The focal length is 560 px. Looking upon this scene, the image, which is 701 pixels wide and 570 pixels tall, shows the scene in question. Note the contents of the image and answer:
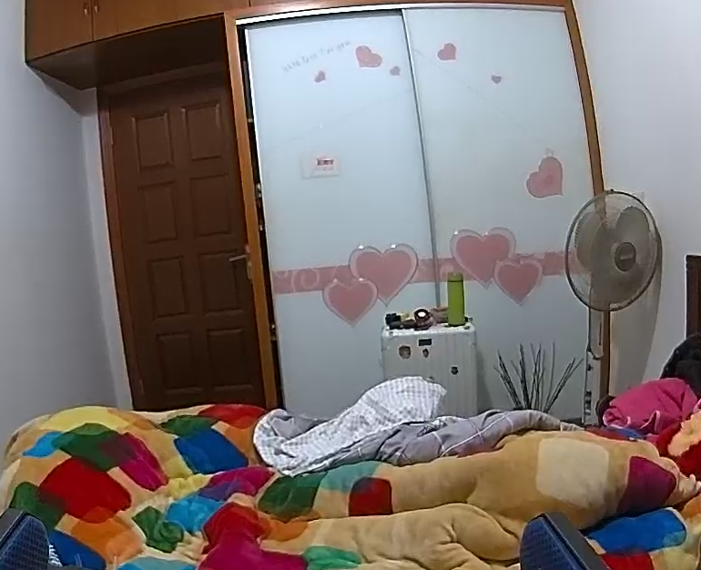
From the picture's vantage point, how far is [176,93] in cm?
299.4

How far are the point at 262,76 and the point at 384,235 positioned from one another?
2.928 ft

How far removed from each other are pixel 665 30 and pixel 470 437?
5.257ft

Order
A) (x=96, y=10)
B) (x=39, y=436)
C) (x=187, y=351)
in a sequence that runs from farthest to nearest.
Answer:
(x=187, y=351)
(x=96, y=10)
(x=39, y=436)

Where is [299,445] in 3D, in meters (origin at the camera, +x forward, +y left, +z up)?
(1.255, 0.115, -0.368)

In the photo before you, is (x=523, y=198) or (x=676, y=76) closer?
(x=676, y=76)

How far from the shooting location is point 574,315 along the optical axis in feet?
7.939

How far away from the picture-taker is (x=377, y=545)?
0.838 metres

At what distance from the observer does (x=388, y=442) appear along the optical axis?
1.075 m

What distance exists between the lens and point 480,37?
2.357 metres

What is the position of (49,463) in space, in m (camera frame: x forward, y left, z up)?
(0.958, 0.591, -0.342)

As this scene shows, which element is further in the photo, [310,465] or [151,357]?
[151,357]

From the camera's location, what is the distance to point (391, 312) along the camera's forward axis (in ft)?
7.529

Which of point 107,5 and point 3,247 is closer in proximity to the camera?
point 3,247

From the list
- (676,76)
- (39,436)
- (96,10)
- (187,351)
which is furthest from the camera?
(187,351)

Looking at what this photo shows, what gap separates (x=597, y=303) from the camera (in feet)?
6.301

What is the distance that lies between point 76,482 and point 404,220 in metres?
1.798

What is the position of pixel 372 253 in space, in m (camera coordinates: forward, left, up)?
(2.437, -0.097, 0.136)

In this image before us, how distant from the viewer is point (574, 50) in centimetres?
234.5

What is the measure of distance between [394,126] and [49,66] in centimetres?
176.6

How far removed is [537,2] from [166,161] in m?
2.135

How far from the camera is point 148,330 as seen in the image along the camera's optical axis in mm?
3070

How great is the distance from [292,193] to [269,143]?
246 millimetres
